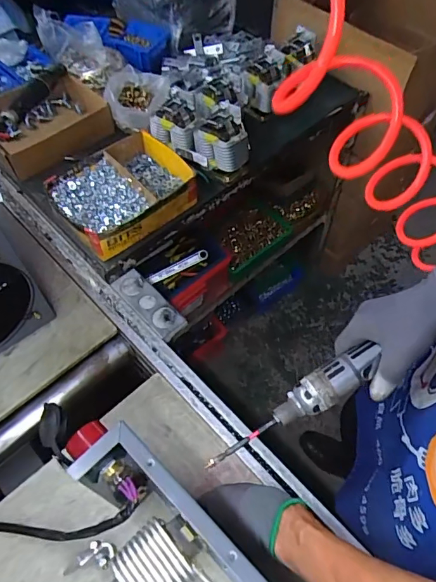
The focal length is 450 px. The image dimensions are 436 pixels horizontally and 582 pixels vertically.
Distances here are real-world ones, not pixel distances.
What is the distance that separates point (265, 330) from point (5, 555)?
1.113 meters

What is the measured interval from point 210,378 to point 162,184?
71.9 centimetres

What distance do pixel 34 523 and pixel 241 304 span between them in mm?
1076

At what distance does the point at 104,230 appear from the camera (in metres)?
0.773

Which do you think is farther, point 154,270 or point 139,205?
point 154,270

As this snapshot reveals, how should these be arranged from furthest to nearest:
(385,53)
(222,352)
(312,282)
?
(312,282), (222,352), (385,53)

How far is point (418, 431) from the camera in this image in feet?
1.610

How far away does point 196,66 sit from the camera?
43.43 inches

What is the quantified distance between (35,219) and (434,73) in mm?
972

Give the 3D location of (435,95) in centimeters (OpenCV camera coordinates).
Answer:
(55.9, -50.2, 114.9)

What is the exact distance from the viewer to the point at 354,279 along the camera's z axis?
1693 millimetres

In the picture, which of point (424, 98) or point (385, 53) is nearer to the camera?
point (385, 53)

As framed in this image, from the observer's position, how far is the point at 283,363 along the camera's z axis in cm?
150.9

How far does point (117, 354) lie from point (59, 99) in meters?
0.644

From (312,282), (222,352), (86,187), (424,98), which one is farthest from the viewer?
(312,282)

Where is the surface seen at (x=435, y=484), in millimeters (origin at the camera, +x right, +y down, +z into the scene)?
(215, 191, 442)

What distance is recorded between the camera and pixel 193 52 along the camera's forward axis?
1.129 metres

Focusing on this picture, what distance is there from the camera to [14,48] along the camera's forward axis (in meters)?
1.070

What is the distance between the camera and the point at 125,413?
67.8cm

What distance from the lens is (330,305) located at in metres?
1.641

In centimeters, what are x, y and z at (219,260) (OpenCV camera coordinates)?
(0.4, -7.8, 115.6)

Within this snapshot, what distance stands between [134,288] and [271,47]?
63.8 cm

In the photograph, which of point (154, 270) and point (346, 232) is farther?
point (346, 232)
